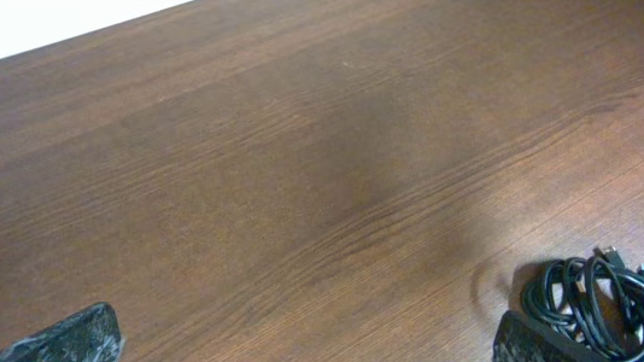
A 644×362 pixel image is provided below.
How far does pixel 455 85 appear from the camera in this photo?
0.520 metres

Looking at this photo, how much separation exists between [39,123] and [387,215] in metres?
0.400

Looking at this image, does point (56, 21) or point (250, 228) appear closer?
point (250, 228)

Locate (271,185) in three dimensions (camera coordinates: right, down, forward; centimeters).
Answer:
(-5.4, 0.5, 42.4)

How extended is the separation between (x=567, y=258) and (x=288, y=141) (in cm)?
33.0

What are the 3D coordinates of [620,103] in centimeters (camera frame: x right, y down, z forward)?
(40.4, -10.5, 53.5)

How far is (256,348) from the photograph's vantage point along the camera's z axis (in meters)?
0.347

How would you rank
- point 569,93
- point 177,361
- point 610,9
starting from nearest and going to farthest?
point 177,361 → point 569,93 → point 610,9

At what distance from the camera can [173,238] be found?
0.386m

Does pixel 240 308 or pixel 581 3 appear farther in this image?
pixel 581 3

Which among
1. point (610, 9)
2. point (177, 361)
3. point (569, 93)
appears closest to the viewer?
point (177, 361)

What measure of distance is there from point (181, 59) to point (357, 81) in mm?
224

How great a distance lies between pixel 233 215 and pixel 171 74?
0.676 feet

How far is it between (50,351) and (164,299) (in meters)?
0.316

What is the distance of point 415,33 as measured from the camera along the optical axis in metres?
0.557

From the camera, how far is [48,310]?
0.343 m

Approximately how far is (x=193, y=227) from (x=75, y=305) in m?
0.125

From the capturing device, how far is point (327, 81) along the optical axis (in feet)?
1.640

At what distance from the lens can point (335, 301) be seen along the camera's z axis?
0.374 m

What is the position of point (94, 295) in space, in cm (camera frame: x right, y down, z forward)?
(-21.1, 10.6, 35.3)

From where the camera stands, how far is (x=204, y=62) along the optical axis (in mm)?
494

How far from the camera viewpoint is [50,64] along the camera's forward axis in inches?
18.41
